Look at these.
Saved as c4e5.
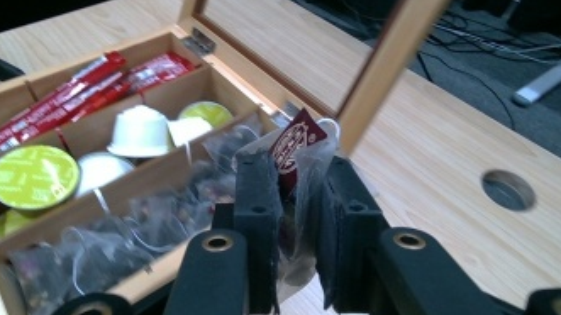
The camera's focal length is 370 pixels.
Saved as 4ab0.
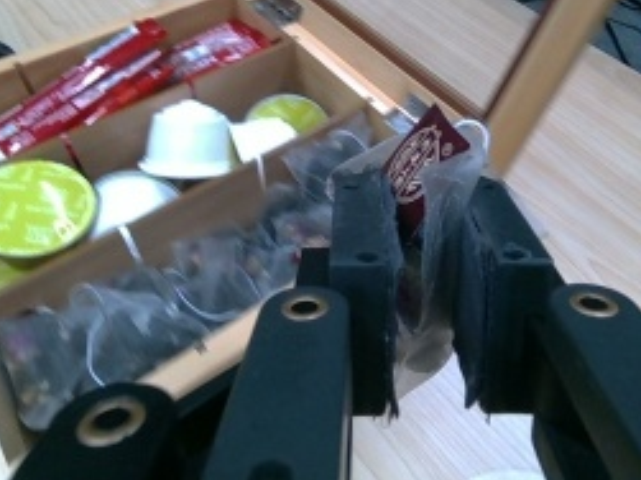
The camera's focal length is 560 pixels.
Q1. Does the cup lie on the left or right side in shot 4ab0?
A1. left

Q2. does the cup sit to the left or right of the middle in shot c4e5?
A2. left

